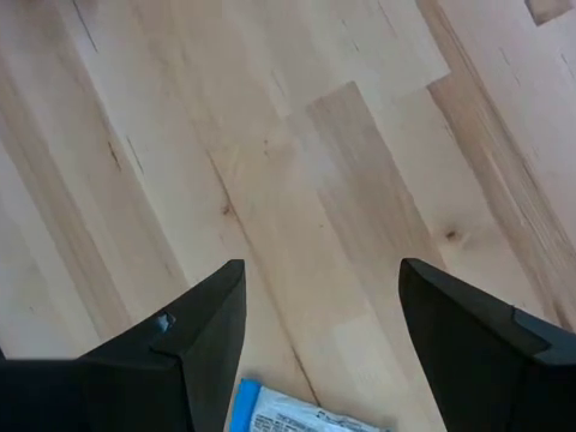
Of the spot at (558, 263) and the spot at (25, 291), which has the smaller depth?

spot at (558, 263)

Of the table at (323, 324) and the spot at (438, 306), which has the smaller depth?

spot at (438, 306)

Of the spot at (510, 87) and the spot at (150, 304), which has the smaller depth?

spot at (510, 87)

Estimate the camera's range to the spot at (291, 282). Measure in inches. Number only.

8.5

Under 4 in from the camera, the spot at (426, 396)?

No

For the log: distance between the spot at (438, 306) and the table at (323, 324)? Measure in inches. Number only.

5.4

